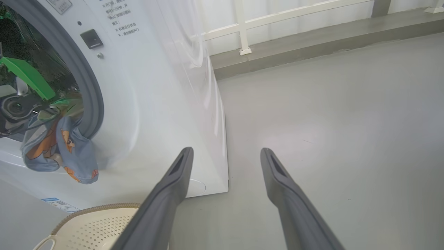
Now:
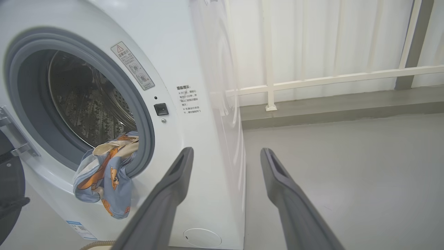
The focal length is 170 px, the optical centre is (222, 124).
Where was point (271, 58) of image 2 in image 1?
out of view
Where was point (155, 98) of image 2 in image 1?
[79, 23]
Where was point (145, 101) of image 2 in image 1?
[68, 32]
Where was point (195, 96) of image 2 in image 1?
[126, 7]
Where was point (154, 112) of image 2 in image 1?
[85, 45]
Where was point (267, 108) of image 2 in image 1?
[241, 52]
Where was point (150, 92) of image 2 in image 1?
[69, 15]
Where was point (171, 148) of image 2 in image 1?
[121, 92]
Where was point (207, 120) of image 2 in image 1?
[151, 42]
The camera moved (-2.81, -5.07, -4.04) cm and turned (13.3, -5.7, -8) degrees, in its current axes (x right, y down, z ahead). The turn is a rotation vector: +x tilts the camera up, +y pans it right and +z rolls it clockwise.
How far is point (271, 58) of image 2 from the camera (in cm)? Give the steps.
In image 1: out of view, so can't triangulate
Depth ≈ 82.8 cm
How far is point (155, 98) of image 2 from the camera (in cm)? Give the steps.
In image 1: (79, 23)
Lens distortion: too large to triangulate
Depth ≈ 27.4 cm
